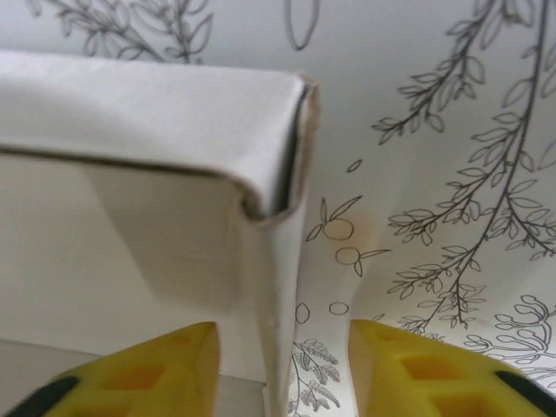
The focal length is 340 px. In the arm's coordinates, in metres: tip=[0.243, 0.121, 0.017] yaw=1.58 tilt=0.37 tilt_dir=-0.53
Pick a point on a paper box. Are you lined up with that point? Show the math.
Paper box: pixel (153, 178)
Going straight down, the gripper lands at: (287, 324)
Offset right in the image ≈ -0.027 m
Offset up in the image ≈ 0.048 m
Image right, in the arm's axes = (cos(yaw), sin(yaw)) = (cos(1.58), sin(1.58)) = (-0.009, 1.000)
Image up, in the arm's axes = (-sin(yaw), cos(yaw)) = (-1.000, -0.009)
Move = offset right * image right + offset up * image up = -0.027 * (-0.009, 1.000) + 0.048 * (-1.000, -0.009) = (-0.048, -0.027) m
Target = tip + move = (0.243, 0.121) + (-0.048, -0.027) = (0.195, 0.094) m
Length of the move = sqrt((-0.048)^2 + (-0.027)^2) = 0.055 m
Lined up (within 0.02 m)? 0.055 >= 0.02, so no
